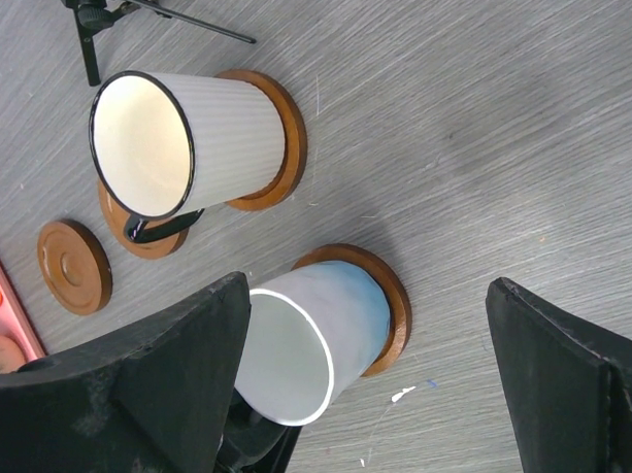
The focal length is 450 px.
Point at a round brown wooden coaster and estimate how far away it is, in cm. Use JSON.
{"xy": [73, 261], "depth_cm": 48.6}
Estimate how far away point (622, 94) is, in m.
0.246
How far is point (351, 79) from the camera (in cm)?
31.0
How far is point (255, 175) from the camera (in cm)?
31.1
